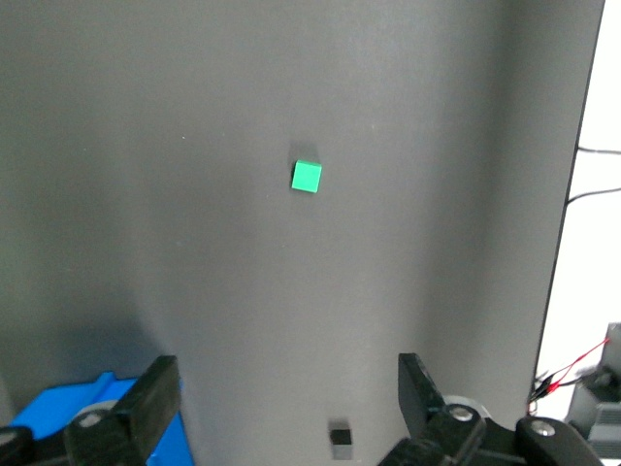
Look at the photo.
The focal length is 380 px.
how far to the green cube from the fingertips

14.9 inches in a straight line.

